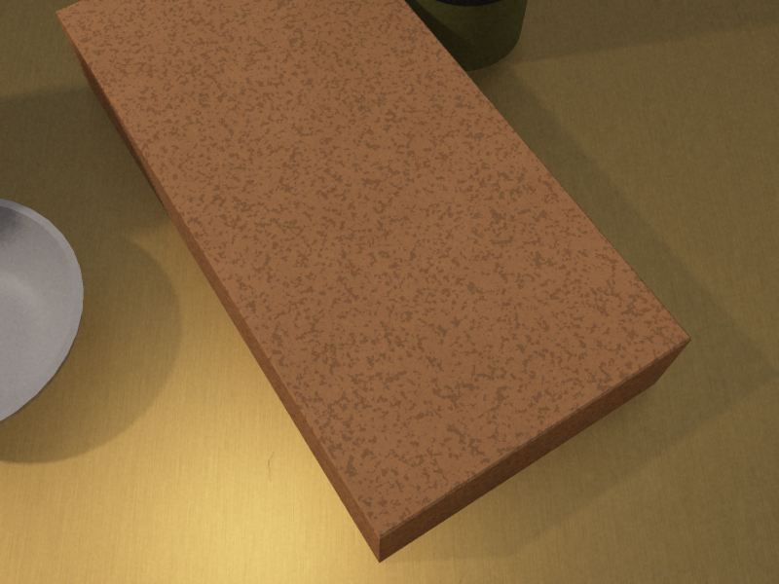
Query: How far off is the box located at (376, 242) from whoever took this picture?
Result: roughly 30.3 cm
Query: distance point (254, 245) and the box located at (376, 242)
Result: roughly 4.2 cm
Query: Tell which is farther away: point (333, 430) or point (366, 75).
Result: point (366, 75)
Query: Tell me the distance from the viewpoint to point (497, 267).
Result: roughly 29.9 cm
